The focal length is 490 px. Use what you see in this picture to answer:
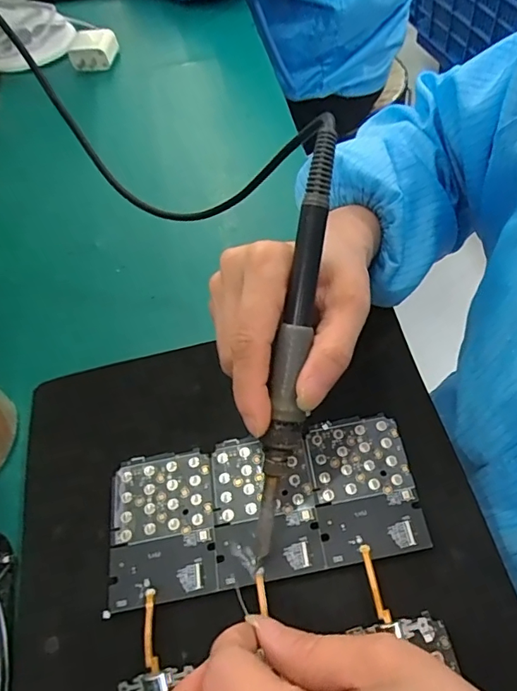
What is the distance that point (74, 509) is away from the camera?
0.284m

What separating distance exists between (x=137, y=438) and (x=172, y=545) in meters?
0.074

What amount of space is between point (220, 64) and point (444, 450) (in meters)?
0.505

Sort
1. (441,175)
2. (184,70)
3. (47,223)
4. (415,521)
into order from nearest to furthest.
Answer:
1. (415,521)
2. (441,175)
3. (47,223)
4. (184,70)

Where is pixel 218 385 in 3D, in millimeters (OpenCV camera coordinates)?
(-23, 27, 314)

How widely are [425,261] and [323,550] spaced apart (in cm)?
19.3

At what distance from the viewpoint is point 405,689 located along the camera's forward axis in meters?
0.147

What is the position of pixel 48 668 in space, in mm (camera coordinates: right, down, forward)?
(-100, 158, 241)

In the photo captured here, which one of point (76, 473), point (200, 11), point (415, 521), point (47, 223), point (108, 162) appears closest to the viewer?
point (415, 521)

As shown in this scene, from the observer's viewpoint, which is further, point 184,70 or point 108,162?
point 184,70

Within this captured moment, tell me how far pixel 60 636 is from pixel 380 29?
870 mm

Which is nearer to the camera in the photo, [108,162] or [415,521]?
[415,521]

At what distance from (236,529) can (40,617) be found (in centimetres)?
10.6

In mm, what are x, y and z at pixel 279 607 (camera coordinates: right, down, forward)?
(12, 132, 236)

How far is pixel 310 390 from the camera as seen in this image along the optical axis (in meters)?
0.219

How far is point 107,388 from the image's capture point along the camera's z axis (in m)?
0.331

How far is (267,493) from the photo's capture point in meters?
0.236

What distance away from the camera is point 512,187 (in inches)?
10.58

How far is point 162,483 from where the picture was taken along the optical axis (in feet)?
0.918

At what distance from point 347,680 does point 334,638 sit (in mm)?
17

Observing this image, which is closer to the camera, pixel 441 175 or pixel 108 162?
pixel 441 175

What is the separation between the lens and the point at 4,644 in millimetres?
246

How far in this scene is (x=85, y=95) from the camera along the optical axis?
57.0cm
